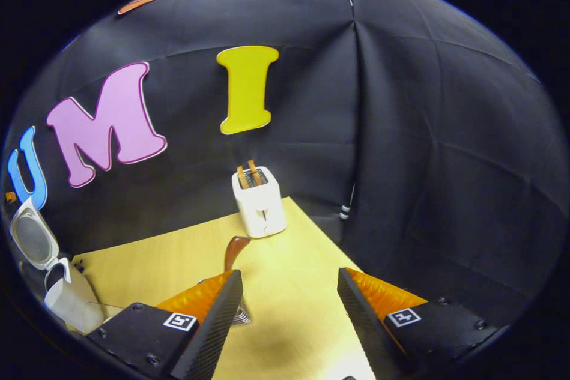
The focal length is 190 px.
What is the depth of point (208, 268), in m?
0.473
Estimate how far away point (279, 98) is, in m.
0.536
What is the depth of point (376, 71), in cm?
45.3
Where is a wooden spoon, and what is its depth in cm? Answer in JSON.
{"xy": [235, 250], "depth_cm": 30.7}
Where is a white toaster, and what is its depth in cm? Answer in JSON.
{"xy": [259, 206], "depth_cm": 52.0}
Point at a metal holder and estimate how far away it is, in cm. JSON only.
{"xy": [241, 316], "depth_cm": 28.9}
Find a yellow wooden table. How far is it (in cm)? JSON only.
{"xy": [292, 331], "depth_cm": 29.1}
